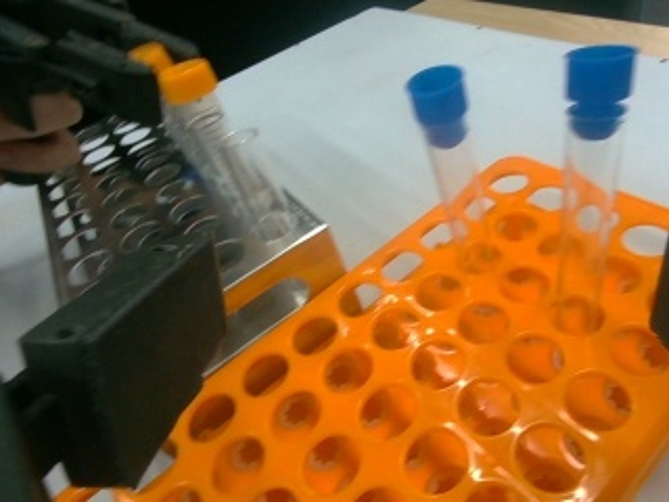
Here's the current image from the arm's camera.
Query: Imagine a barrier running down the right edge of the frame. Which would be nearer to it sideways, the blue-capped tube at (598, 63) or the blue cap at (433, 88)?
A. the blue cap
B. the blue-capped tube
Result: B
Query: Which way, left or right in the camera's view, would the blue-capped tube move if kicked on the side turned toward the blue cap at (433, 88)?
A. left
B. right
Result: B
